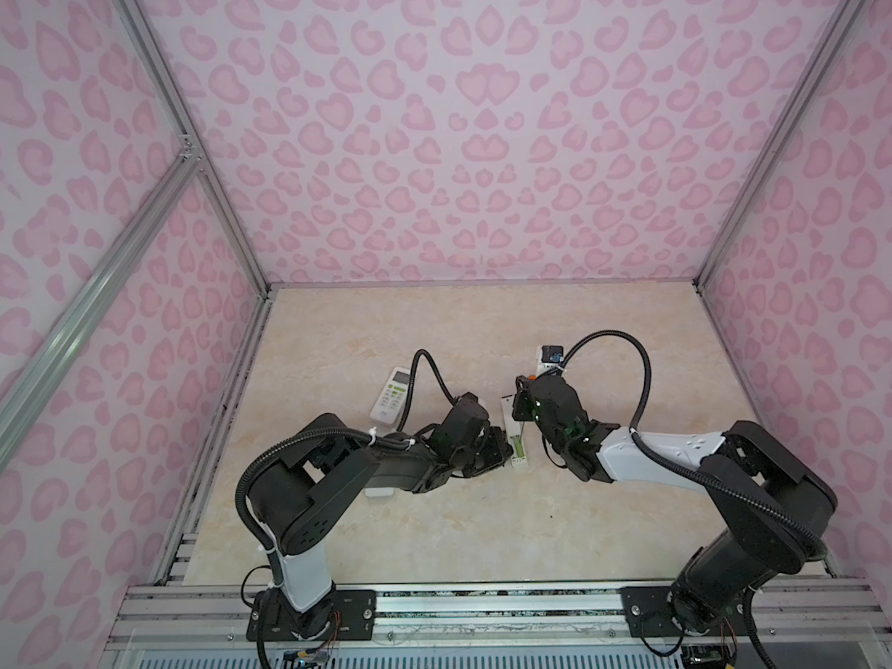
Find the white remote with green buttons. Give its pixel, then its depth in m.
(394, 392), 1.001 m
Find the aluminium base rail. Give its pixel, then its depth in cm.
(405, 613), 76.3 cm
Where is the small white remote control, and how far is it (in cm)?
(388, 492), 88.2 cm
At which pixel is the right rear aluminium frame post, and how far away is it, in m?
(801, 94), 0.870 m
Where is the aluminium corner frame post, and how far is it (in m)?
(142, 36), 0.773 m
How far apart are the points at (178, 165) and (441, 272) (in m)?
0.629
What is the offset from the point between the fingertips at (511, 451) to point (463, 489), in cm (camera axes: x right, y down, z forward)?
-9.5, 6.6, -2.6
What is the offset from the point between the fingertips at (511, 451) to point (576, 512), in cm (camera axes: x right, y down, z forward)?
11.5, 9.8, -5.6
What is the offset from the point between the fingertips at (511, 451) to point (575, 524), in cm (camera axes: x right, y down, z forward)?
11.0, 11.7, -6.5
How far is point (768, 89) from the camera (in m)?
0.889
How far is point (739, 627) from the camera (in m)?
0.733
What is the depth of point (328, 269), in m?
1.216
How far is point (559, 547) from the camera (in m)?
0.822
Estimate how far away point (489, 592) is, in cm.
78.1
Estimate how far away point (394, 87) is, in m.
0.888
